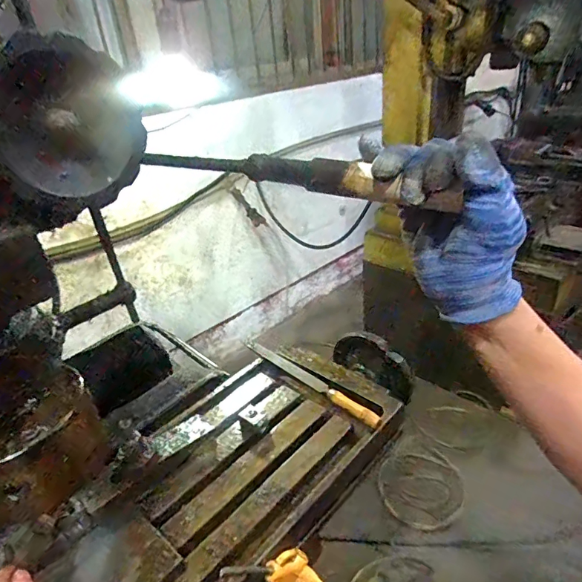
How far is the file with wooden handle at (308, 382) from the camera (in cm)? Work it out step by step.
Opposite edges: (246, 343), (379, 424)
Actual span: about 23.4 cm
Apparent span = sqrt((379 - 246)^2 + (424 - 343)^2) = 156 px
Focal length: about 440 px
Depth = focal length * actual span / apparent span = 440 * 23.4 / 156 = 66.0 cm
